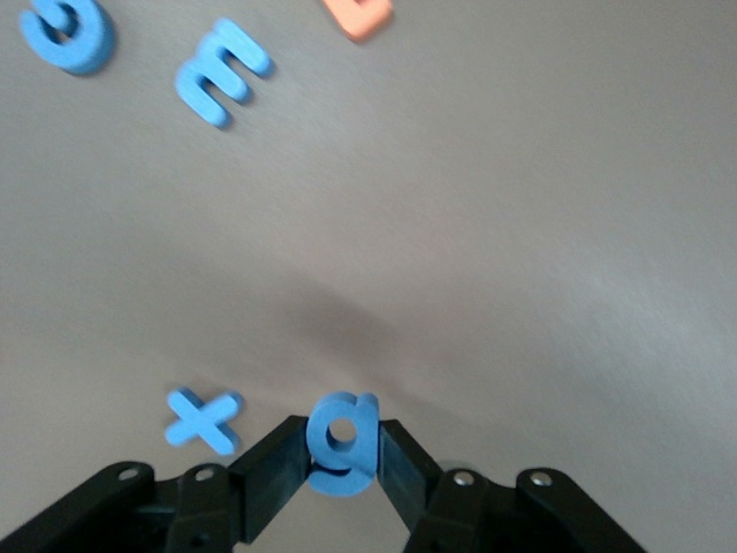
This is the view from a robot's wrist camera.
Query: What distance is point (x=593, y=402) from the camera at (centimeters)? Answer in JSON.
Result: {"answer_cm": 19.9}
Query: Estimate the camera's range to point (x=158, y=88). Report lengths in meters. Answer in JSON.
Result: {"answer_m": 0.186}
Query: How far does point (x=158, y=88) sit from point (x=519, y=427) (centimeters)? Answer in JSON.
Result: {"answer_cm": 21.6}
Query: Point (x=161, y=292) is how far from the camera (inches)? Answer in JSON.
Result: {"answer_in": 7.8}
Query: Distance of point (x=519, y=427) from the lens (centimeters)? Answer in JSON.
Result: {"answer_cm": 20.2}
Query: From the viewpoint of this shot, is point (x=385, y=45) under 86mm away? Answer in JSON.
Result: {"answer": false}
